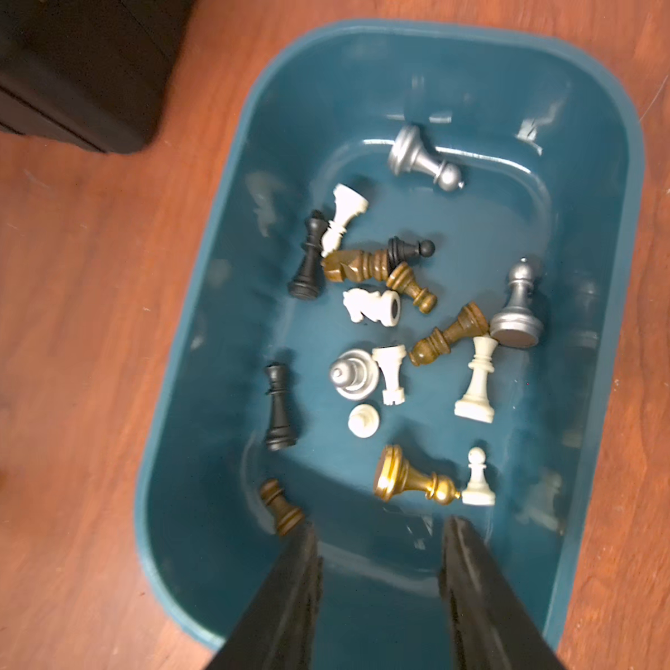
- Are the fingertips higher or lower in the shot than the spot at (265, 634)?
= higher
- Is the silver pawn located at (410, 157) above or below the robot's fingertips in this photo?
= above
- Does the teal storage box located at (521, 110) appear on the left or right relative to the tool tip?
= right
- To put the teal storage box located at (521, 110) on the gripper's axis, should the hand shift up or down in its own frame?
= up
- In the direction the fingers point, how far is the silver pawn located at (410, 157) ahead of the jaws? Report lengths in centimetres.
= 15.7
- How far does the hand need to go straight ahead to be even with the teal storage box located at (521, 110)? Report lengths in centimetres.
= 14.1
